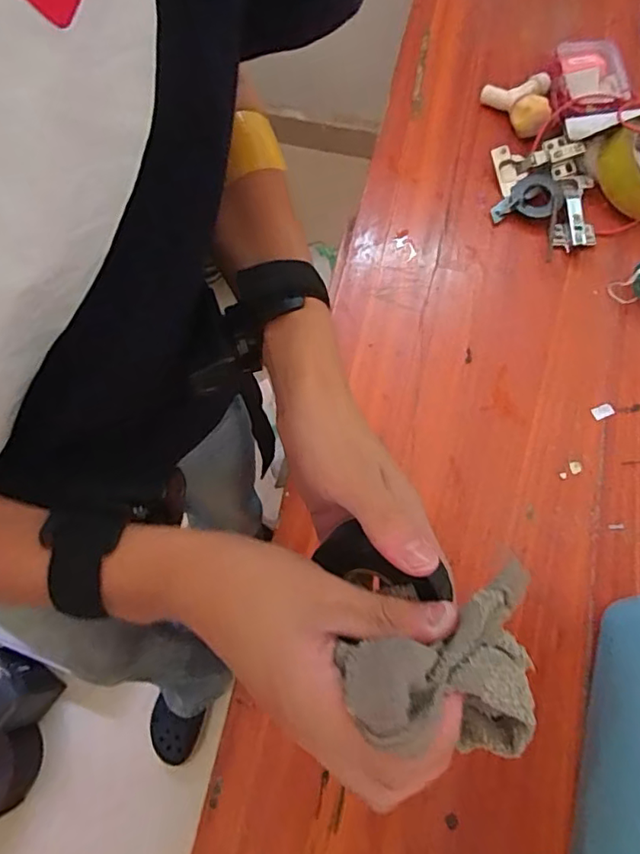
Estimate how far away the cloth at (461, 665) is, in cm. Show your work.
Edges: (335, 662), (532, 662)
Actual span: about 8.3 cm
Span in pixels = 532 - 335 = 197 px
Focal length: about 550 px
Depth = focal length * actual span / span in pixels = 550 * 8.3 / 197 = 23.2 cm
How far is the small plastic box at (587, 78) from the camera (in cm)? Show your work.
Edges: (553, 81), (629, 81)
Actual span: about 9.7 cm
Span in pixels = 629 - 553 = 76 px
Depth = focal length * actual span / span in pixels = 550 * 9.7 / 76 = 70.2 cm
